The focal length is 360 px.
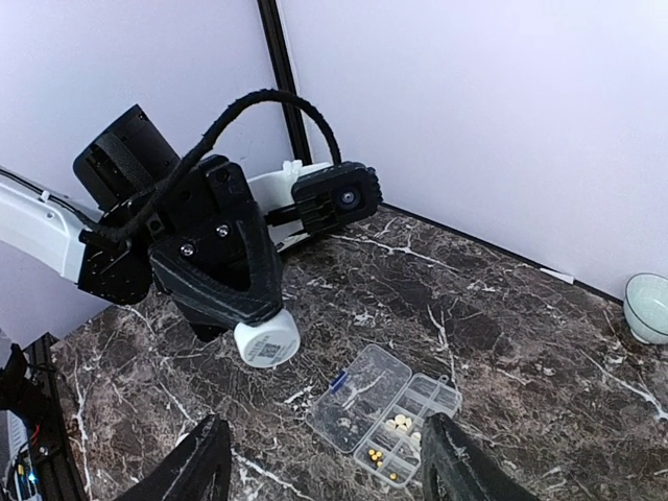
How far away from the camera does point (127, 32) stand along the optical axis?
0.51 metres

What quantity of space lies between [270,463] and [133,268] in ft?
0.84

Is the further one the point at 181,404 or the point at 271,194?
the point at 181,404

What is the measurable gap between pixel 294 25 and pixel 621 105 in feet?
2.06

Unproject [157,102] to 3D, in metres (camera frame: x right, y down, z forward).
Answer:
(-0.325, -0.289, 0.604)

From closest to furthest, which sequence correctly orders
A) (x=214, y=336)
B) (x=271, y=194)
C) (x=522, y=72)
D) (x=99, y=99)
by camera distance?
(x=214, y=336) → (x=271, y=194) → (x=522, y=72) → (x=99, y=99)

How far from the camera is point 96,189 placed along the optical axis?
23.4 centimetres

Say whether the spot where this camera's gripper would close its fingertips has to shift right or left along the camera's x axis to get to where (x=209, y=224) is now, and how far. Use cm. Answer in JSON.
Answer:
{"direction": "left", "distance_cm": 6.1}

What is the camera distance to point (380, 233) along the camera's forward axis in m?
0.65

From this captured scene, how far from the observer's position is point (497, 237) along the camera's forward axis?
0.57m

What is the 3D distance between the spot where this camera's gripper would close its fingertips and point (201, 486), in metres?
0.04

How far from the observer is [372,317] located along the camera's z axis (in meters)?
0.49

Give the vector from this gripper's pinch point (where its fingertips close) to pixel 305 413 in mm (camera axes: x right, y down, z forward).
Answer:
(-23, 140, 300)

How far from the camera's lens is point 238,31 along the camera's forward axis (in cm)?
65.4

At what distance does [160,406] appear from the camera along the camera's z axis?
1.397 ft

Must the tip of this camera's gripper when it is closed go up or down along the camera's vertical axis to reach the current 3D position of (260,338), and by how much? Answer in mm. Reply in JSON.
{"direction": "up", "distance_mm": 18}

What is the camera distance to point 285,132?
84.3cm

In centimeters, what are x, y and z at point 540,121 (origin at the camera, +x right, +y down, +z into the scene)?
(29.9, -18.0, 41.2)

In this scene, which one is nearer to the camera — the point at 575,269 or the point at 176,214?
the point at 176,214

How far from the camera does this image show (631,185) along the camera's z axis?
1.131 feet

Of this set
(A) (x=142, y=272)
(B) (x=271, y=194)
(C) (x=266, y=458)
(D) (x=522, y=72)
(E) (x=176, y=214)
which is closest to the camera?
(E) (x=176, y=214)

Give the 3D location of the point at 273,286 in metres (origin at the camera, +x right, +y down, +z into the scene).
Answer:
(-0.021, 0.015, 0.148)

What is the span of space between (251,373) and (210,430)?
39.5 centimetres

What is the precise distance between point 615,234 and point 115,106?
33.65 inches

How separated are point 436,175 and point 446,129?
9.4 cm

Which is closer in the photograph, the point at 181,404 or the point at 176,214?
the point at 176,214

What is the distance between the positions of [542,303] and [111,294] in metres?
0.53
